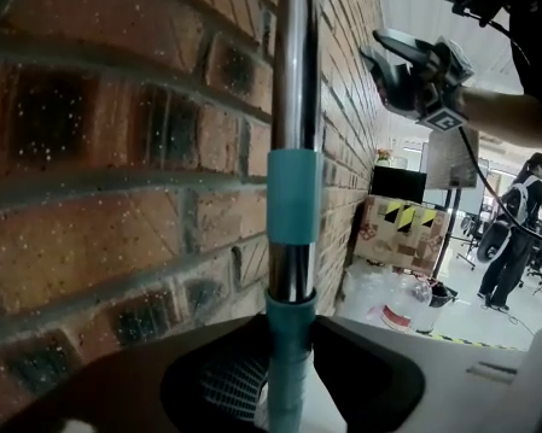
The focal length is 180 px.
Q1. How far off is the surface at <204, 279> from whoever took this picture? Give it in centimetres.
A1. ~14.7 cm.

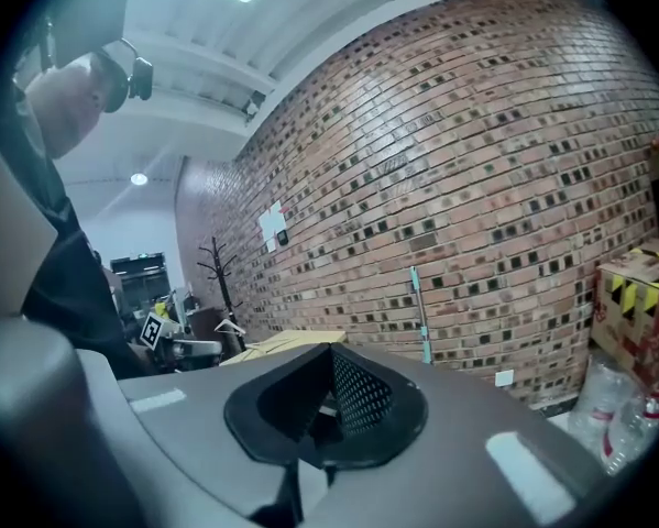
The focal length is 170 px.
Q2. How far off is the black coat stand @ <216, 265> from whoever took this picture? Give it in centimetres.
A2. ~145.1 cm.

